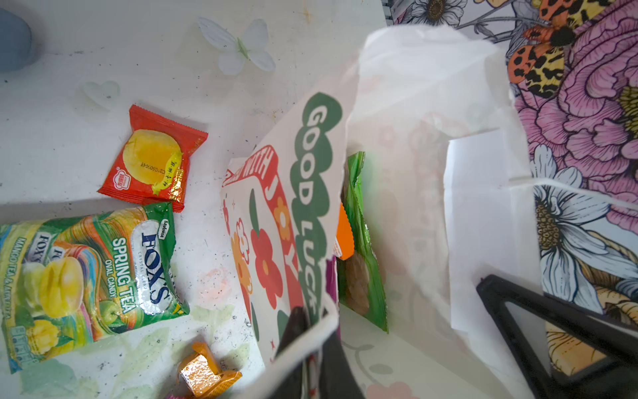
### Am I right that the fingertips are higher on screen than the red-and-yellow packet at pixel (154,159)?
no

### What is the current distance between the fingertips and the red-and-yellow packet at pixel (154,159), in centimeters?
26.3 cm

